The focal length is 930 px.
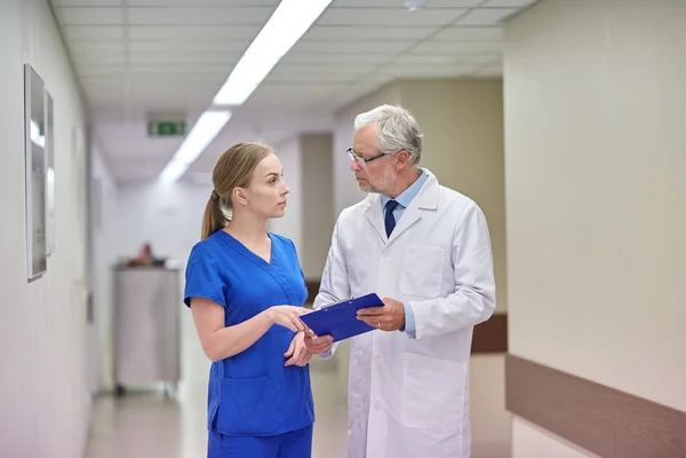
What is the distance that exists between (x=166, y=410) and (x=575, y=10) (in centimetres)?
554

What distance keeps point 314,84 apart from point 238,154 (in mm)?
5283

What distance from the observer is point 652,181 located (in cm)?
396

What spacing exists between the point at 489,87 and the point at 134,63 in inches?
117

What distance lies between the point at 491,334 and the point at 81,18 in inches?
180

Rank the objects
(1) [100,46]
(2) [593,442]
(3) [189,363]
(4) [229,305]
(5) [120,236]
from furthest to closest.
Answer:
(5) [120,236]
(3) [189,363]
(1) [100,46]
(2) [593,442]
(4) [229,305]

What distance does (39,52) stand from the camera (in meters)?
4.13

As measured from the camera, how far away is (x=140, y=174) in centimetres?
2064

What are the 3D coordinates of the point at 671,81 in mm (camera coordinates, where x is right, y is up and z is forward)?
(1339, 599, 3809)

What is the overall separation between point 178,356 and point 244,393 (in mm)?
7085

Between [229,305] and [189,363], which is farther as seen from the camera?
[189,363]

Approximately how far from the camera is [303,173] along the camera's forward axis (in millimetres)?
12781

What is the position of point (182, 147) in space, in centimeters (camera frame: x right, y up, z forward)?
(-233, 118, 1354)

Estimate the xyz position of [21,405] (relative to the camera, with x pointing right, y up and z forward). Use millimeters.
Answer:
(-1108, -608, 3219)

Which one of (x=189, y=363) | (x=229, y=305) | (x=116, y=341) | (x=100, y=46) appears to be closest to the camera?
(x=229, y=305)

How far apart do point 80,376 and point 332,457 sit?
76.6 inches

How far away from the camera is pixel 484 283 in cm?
280

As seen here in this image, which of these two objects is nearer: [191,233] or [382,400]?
[382,400]

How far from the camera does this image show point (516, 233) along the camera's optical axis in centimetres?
554

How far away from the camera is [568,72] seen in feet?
15.6

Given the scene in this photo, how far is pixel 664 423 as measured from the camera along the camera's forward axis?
12.7 feet

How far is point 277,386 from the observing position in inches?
109

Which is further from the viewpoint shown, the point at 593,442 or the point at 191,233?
the point at 191,233
